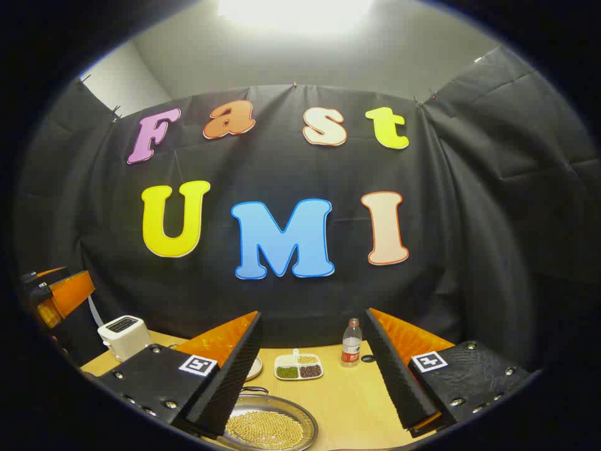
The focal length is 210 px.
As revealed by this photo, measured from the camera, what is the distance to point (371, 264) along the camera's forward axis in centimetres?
67.6

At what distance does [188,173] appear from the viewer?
660 mm

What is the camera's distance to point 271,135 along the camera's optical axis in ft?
2.250

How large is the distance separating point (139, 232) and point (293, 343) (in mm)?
792

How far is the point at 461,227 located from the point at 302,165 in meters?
0.740

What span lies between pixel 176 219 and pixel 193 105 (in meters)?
0.610

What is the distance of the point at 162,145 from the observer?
65.5cm

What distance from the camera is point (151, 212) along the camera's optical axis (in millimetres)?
638

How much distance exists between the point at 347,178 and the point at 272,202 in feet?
0.939

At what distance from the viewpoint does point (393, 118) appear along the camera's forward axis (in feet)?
2.391

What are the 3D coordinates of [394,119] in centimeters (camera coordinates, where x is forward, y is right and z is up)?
(72.8, 42.5, 55.6)

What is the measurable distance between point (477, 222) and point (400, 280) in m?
0.455

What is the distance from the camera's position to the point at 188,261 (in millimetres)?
638

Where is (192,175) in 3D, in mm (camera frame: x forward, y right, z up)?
(661, -410, 215)

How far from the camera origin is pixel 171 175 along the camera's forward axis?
0.656m

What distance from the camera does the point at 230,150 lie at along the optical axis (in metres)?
0.674

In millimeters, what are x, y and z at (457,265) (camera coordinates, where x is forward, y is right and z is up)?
(667, 693, -195)

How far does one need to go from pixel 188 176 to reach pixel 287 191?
389mm
